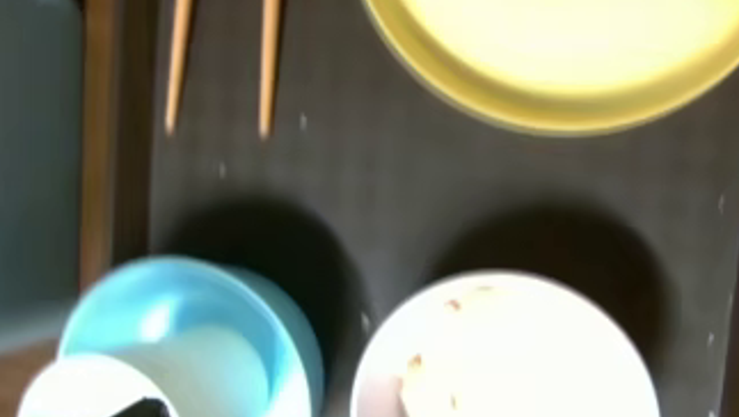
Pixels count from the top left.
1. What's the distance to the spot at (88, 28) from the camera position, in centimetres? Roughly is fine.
38 cm.
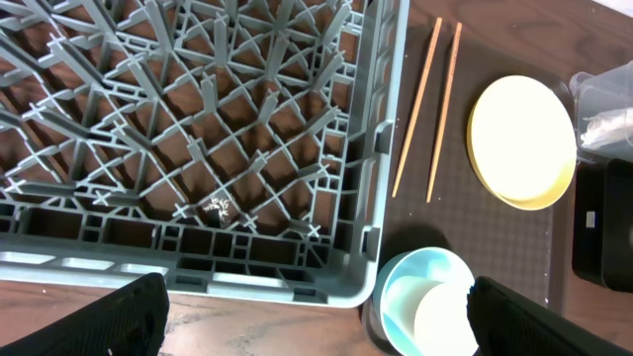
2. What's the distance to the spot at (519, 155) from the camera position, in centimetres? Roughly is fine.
45 cm.
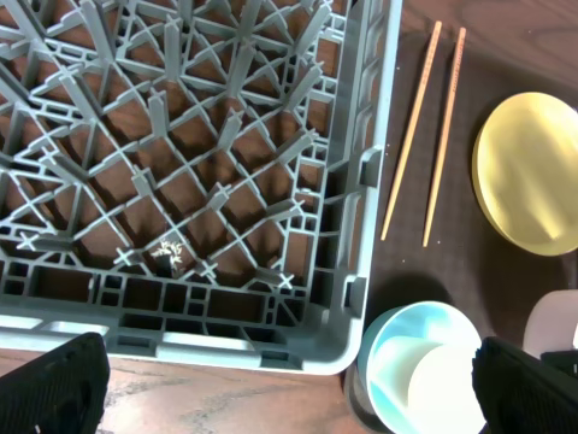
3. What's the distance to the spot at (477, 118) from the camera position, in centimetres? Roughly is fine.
44 cm.
